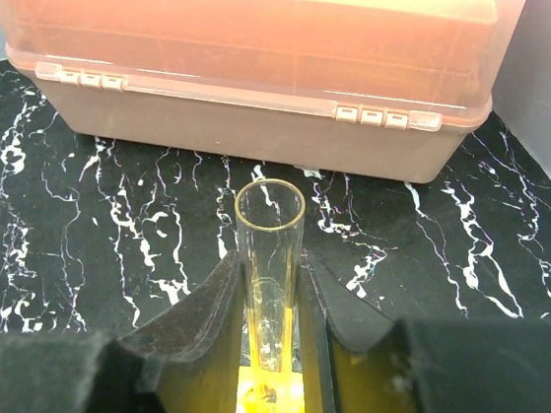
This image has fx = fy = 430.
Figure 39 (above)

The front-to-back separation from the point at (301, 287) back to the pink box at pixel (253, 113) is 24.5 cm.
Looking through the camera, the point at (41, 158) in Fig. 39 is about 46.3 cm away.
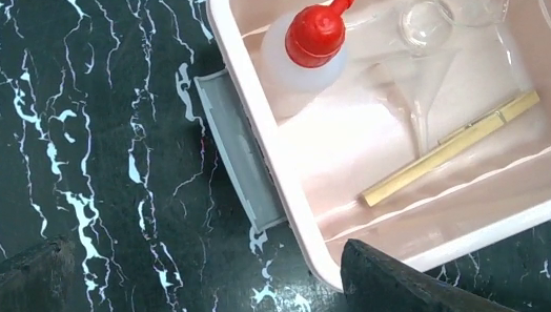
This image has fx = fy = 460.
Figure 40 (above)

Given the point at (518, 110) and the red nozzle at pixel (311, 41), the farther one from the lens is the point at (518, 110).
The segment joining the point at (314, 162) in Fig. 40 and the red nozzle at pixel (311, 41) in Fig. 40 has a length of 15.8 cm.
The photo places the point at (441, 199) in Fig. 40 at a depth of 43.0 cm.
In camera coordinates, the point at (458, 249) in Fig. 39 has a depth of 40.0 cm.
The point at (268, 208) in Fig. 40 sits 27.8 cm from the camera.
